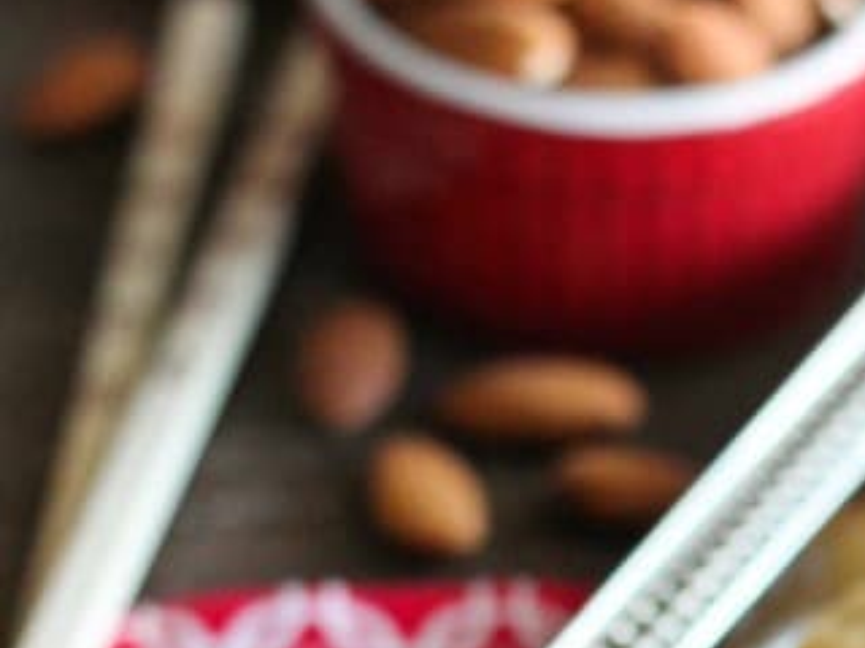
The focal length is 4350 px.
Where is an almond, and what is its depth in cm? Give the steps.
Pixel: (541, 400)
Endpoints: (436, 403), (647, 398)
Size in the image = √((647 − 436)² + (403 − 398)²) = 211 px
Physical size ≈ 2.6 cm
Depth = focal length × physical size ÷ size in the image = 4350 × 2.6 ÷ 211 = 53.6 cm
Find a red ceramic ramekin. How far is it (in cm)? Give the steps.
Pixel: (598, 155)
Endpoints: (339, 74), (863, 193)
Size in the image = √((863 − 339)² + (193 − 74)²) = 537 px
Physical size ≈ 6.8 cm
Depth = focal length × physical size ÷ size in the image = 4350 × 6.8 ÷ 537 = 55.1 cm
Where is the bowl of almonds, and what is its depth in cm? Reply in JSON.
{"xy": [604, 63], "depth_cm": 53.7}
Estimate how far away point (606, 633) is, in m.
0.478
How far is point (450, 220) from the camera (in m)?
0.551
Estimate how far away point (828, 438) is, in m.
0.509
